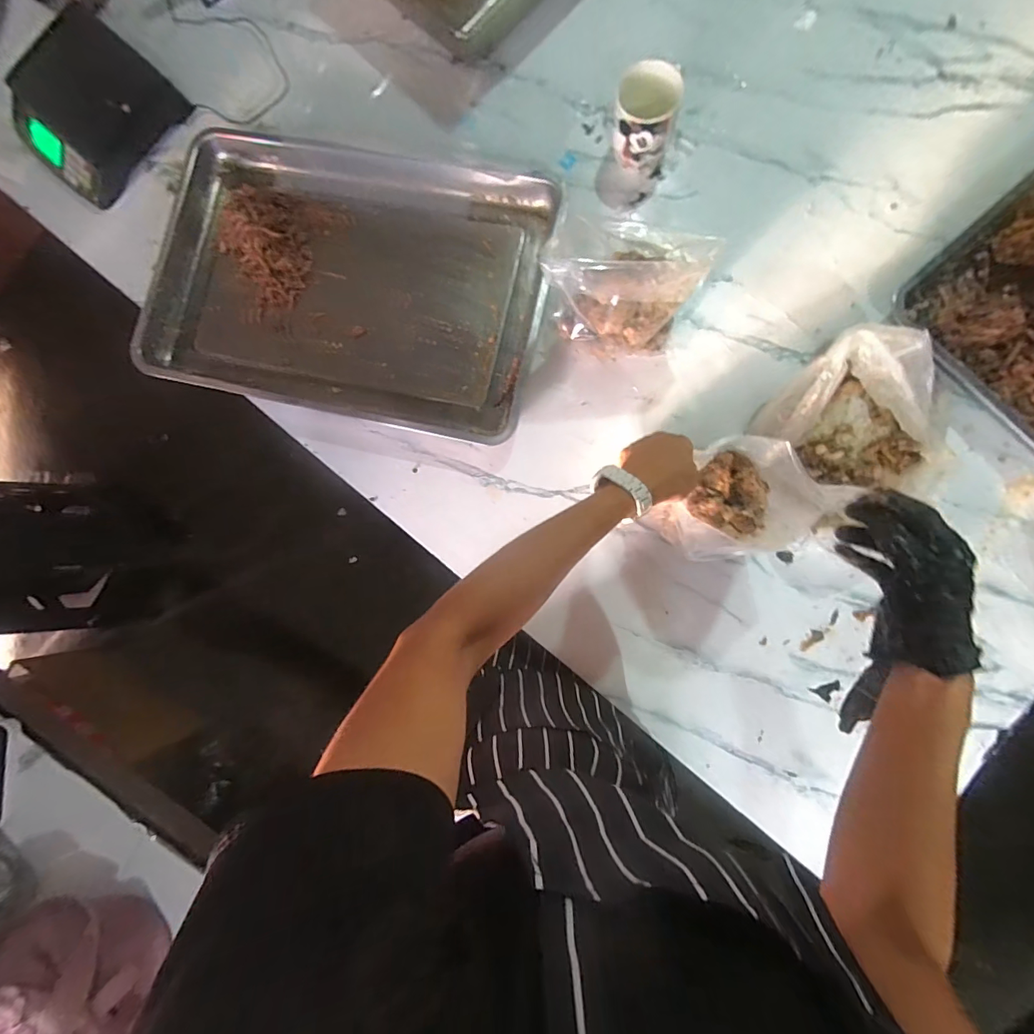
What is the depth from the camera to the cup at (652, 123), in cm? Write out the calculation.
Opposite edges: (660, 59), (626, 168)
Physical size across the line of sight ≈ 15.4 cm
Size in the image = √((660 - 626)² + (168 - 59)²) = 114 px
Focal length ≈ 460 px
Depth = focal length · physical size / size in the image = 460 · 15.4 / 114 = 62.1 cm
